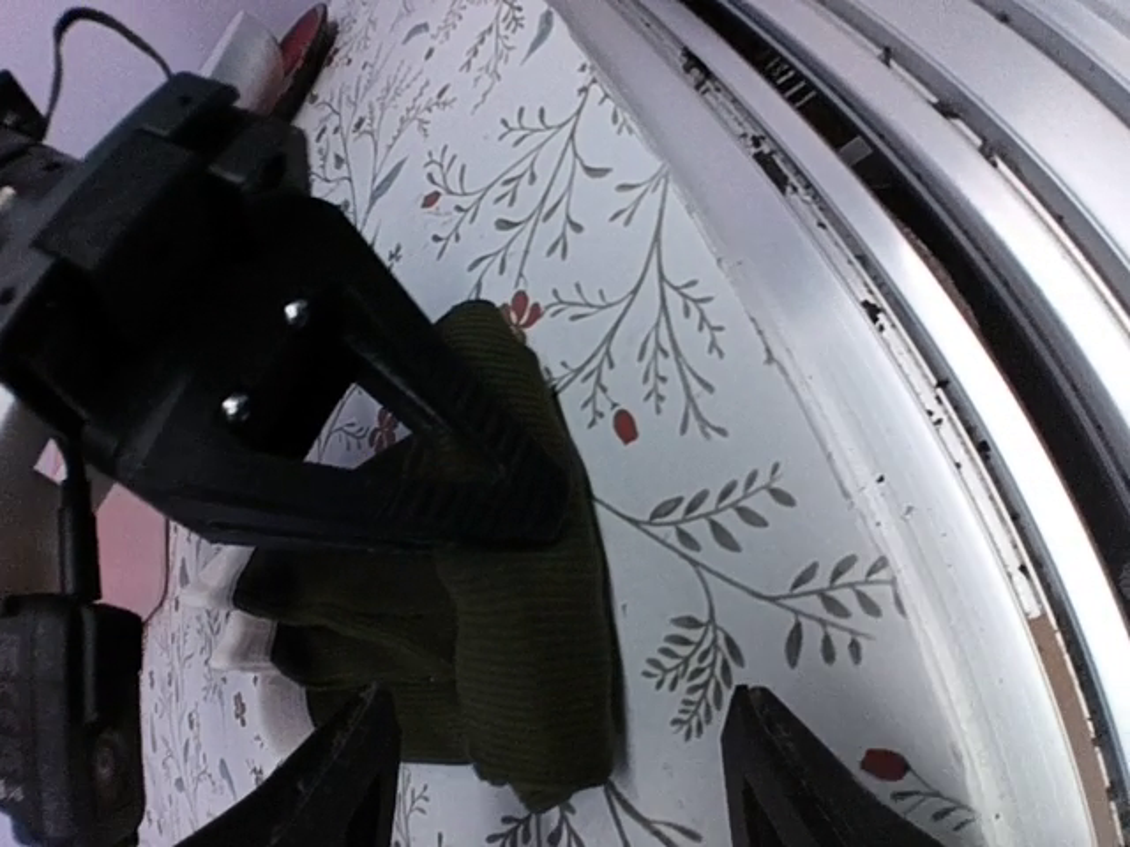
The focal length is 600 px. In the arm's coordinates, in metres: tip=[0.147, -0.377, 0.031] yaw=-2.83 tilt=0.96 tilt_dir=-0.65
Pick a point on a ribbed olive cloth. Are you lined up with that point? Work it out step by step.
Ribbed olive cloth: at (488, 643)
Spot straight below the gripper: (616, 704)
Offset right in the picture ~ -0.019 m
Offset up in the picture ~ 0.012 m
Picture right, in the arm's axes = (cos(yaw), sin(yaw)) = (cos(-2.83), sin(-2.83)) = (-0.952, -0.307)
Picture up, in the arm's axes = (-sin(yaw), cos(yaw)) = (0.307, -0.952)
Move = offset right * picture right + offset up * picture up = -0.019 * (-0.952, -0.307) + 0.012 * (0.307, -0.952) = (0.022, -0.006) m
Goal = tip + move = (0.147, -0.377) + (0.022, -0.006) = (0.169, -0.383) m
Length of the move = sqrt(0.022**2 + (-0.006)**2) = 0.023 m
Lined up (within 0.02 m)? 0.023 >= 0.02, so no
